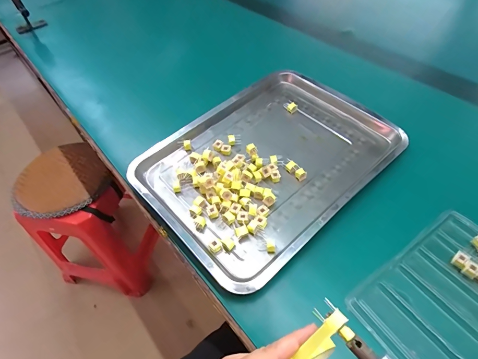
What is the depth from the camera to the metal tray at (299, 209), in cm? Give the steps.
Edges: (216, 281), (386, 119)
Real size across the view: about 38.6 cm
Size in pixels = sqrt((386 - 216)^2 + (281 - 119)^2) = 235 px
Focal length: about 300 px
Distance from the camera = focal length * real size / size in pixels = 300 * 38.6 / 235 = 49.3 cm
